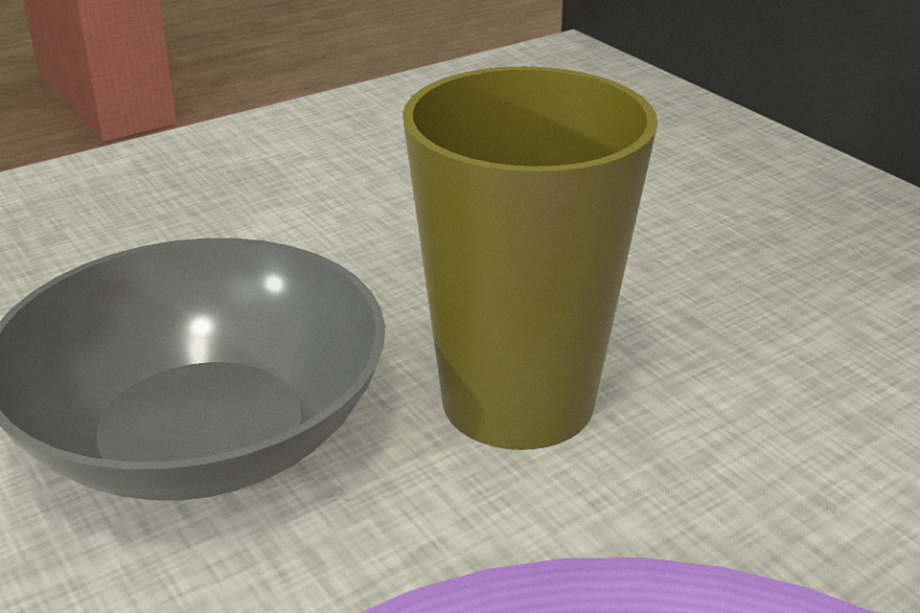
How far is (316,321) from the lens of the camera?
40.6 cm

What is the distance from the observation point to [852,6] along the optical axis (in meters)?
0.54

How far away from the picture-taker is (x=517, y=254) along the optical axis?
329 millimetres

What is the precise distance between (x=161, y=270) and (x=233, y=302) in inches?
1.10

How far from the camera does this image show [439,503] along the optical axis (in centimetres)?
35.8

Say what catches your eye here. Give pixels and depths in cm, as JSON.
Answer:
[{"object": "cup", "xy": [525, 240], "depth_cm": 32.6}]

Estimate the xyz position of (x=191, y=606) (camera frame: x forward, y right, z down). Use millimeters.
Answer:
(323, -75, 84)

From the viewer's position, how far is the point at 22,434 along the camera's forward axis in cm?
32.5

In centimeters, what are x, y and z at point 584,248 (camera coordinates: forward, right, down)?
(33.2, 3.6, -1.7)

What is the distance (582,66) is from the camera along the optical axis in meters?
0.66

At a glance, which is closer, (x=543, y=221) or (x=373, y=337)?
(x=543, y=221)

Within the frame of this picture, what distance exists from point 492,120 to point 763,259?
6.39 inches

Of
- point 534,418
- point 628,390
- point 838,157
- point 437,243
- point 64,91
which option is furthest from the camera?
point 64,91

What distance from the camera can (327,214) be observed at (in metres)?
0.51

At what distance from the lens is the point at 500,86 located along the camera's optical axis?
0.37 metres

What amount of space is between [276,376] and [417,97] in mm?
116

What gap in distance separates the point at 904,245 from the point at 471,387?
9.03 inches
